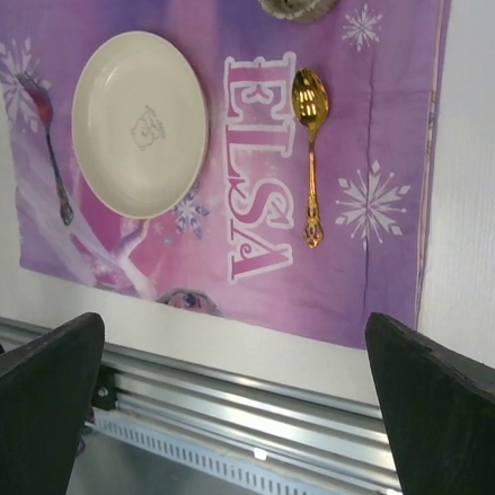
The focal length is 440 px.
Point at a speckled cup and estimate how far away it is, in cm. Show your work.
Position in the image: (288, 1)
Endpoints: (259, 3), (335, 3)
Size in pixels = 335 - 259 = 76 px
Actual size ≈ 6.4 cm
Distance from the camera = focal length * actual size / size in pixels = 440 * 6.4 / 76 = 37.1 cm
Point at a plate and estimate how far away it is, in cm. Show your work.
Position in the image: (138, 107)
Endpoints: (140, 32), (140, 218)
Size in pixels = 218 - 32 = 186 px
Actual size ≈ 20.4 cm
Distance from the camera = focal length * actual size / size in pixels = 440 * 20.4 / 186 = 48.3 cm
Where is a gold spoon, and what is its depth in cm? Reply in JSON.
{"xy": [310, 103], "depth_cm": 39.3}
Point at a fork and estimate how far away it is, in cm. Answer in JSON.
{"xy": [37, 94], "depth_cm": 58.7}
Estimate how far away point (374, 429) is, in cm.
45.2
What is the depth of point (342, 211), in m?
0.414
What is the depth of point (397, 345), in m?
0.122
